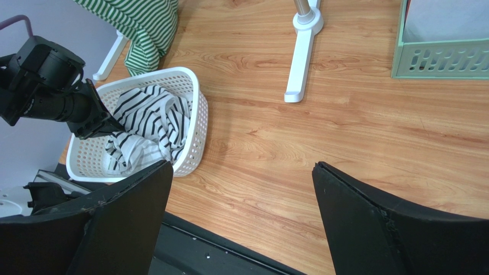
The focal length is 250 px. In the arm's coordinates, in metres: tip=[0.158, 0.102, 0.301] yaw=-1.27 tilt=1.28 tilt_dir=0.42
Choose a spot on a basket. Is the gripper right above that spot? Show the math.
Basket: pixel (198, 114)
Spot straight below the gripper: (312, 208)
Offset right in the image ≈ -0.194 m
Offset up in the image ≈ 0.183 m
Image right, in the arm's axes = (cos(yaw), sin(yaw)) = (cos(-1.27), sin(-1.27)) = (0.296, -0.955)
Image up, in the arm's axes = (-sin(yaw), cos(yaw)) = (0.955, 0.296)
Move = offset right * image right + offset up * image up = -0.194 * (0.296, -0.955) + 0.183 * (0.955, 0.296) = (0.117, 0.239) m
Target = tip + move = (0.158, 0.102) + (0.117, 0.239) = (0.275, 0.341) m
Length of the move = sqrt(0.117^2 + 0.239^2) = 0.266 m
Lined up (within 0.02 m)? 0.266 >= 0.02, so no
